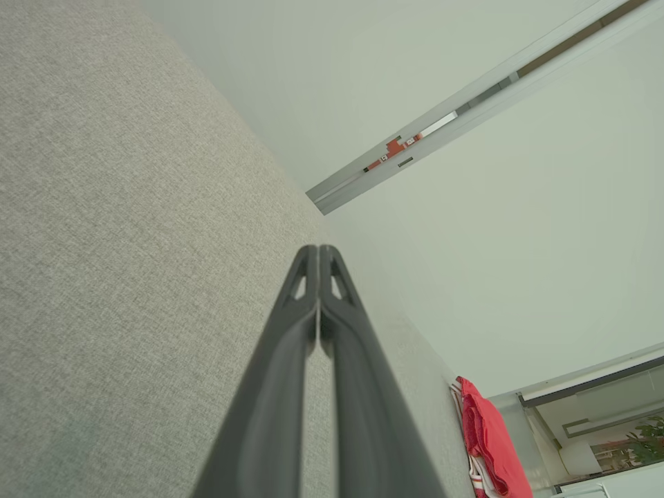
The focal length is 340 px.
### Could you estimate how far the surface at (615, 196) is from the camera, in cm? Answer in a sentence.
The camera is 80.6 centimetres from the surface at (615, 196).

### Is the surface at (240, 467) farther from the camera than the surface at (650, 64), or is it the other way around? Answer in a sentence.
The surface at (650, 64) is farther.

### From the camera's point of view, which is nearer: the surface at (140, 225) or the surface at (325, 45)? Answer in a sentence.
The nearer one is the surface at (140, 225).

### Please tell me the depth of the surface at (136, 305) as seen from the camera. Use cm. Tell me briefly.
18.7 centimetres or so.

